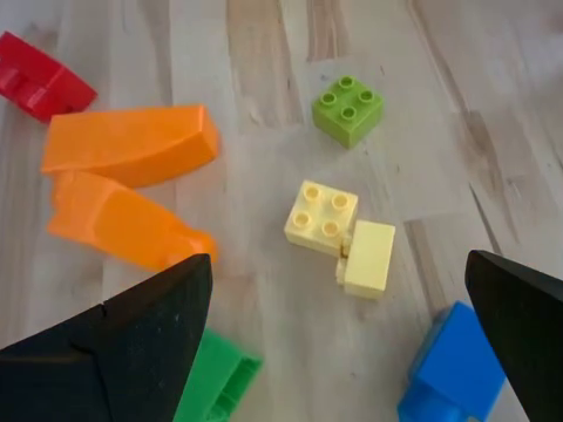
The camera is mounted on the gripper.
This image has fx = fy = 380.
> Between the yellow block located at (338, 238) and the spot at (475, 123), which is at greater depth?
The spot at (475, 123)
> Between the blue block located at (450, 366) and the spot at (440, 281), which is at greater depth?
The spot at (440, 281)
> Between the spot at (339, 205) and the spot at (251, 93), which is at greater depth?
The spot at (251, 93)
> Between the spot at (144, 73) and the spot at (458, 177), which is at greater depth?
The spot at (144, 73)
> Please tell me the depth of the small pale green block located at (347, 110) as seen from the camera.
22.3 centimeters
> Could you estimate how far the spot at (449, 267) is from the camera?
20.0 centimeters
